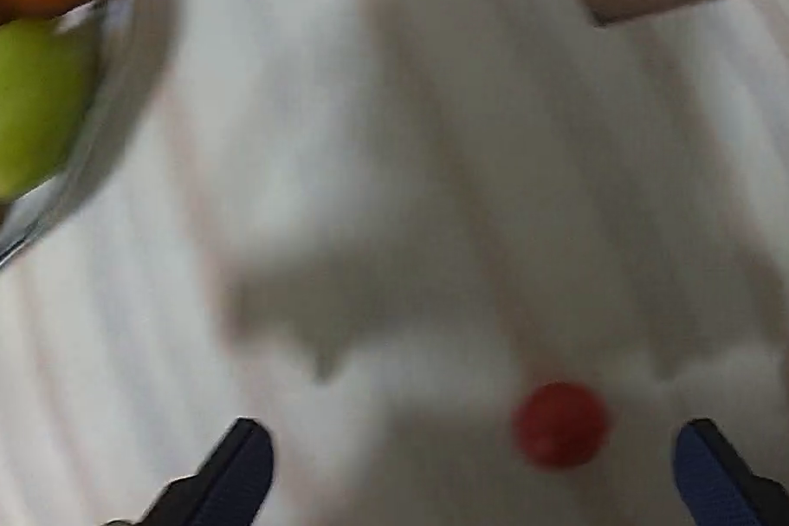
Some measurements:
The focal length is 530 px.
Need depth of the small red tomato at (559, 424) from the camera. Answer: The depth is 13.2 cm.
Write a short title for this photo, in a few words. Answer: Gripper over a striped cloth
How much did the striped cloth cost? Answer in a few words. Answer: Can't tell from the photo.
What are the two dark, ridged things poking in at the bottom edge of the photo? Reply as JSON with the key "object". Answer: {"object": "gripper fingers"}
